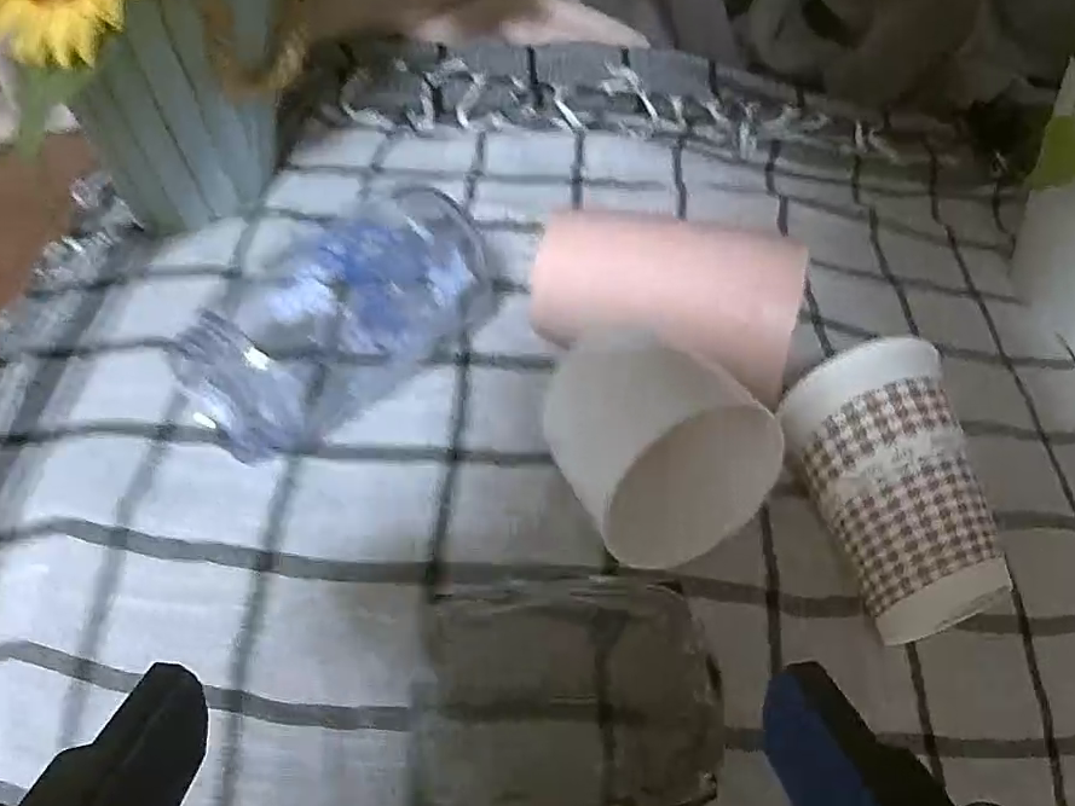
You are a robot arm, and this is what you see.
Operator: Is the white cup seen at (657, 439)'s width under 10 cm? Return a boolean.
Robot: true
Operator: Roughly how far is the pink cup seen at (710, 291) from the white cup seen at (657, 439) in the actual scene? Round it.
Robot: about 8 cm
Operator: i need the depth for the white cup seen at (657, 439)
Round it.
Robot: about 21 cm
